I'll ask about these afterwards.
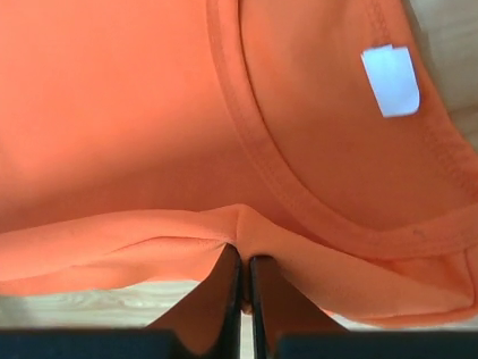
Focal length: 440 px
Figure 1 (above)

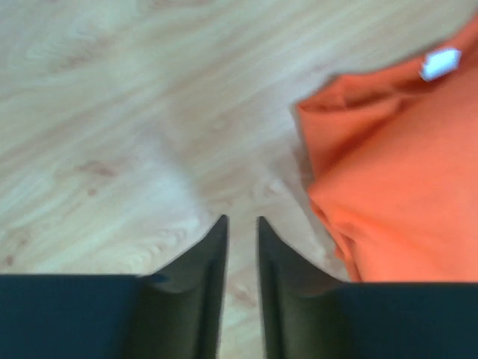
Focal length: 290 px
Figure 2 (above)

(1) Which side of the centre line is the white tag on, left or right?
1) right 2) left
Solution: 1) right
